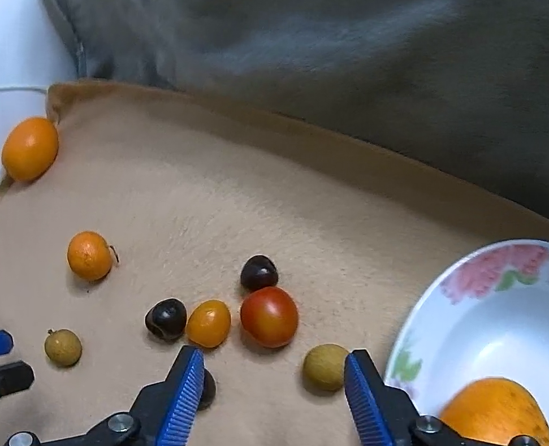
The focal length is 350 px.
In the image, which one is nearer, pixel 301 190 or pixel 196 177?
pixel 301 190

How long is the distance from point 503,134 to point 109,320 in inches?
10.70

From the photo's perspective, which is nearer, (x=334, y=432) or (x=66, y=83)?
(x=334, y=432)

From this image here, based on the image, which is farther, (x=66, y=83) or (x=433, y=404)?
(x=66, y=83)

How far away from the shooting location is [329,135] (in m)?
0.241

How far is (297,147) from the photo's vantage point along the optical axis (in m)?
0.257

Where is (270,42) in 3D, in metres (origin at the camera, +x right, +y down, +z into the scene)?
(-0.002, -0.111, 0.192)

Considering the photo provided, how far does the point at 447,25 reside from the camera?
0.405 ft

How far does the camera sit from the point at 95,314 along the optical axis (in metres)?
0.225

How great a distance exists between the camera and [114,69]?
33.3 cm

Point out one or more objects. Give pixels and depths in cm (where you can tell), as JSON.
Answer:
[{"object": "cherry", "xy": [207, 389]}, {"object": "orange", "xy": [495, 415], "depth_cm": 10.1}]

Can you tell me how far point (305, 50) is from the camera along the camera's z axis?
0.181 metres

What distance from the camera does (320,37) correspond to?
17.2 cm

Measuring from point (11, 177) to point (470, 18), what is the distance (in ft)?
1.378

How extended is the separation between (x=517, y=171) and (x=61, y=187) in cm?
37.5

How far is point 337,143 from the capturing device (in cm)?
24.4

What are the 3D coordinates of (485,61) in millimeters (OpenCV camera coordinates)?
(94, -76, 125)

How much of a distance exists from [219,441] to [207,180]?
7.19 inches
